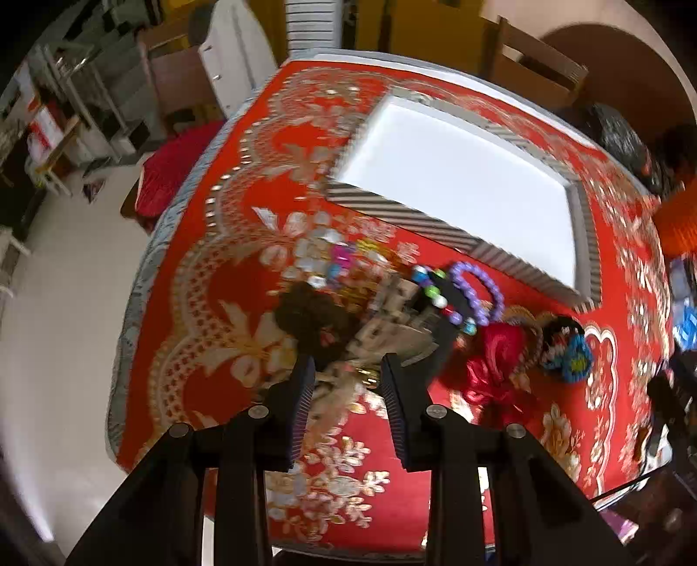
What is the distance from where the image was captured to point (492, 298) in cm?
23.7

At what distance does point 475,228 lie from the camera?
10.29 inches

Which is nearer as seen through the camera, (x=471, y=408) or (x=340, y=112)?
(x=471, y=408)

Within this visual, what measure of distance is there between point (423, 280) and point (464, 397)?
9.9 centimetres

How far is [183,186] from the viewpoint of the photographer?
10.57 inches

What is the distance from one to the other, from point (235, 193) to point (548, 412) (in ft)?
1.351

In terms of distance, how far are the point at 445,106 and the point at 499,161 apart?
0.109 meters

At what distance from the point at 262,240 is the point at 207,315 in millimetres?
89

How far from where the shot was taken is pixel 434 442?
0.224 feet

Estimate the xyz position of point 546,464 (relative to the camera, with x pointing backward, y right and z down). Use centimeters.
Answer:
(-4.7, 5.5, 4.8)

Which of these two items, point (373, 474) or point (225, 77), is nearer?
point (373, 474)

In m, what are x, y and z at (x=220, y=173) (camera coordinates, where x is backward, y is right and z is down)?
(-0.273, -0.155, -0.142)

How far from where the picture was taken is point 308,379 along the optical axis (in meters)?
0.104

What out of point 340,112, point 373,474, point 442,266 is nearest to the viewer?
point 373,474

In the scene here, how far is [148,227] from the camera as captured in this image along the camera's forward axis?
670 mm

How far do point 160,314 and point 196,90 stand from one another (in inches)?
35.23

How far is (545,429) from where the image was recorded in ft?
0.640

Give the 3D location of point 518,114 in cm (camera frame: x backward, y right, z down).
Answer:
(-37.5, 34.6, -36.5)

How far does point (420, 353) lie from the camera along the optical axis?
18.5 centimetres

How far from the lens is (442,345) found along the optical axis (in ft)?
0.643

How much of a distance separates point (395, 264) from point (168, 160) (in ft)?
3.055

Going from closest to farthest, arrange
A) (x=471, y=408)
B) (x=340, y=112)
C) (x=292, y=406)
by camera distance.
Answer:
(x=292, y=406) < (x=471, y=408) < (x=340, y=112)

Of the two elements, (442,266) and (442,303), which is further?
(442,266)
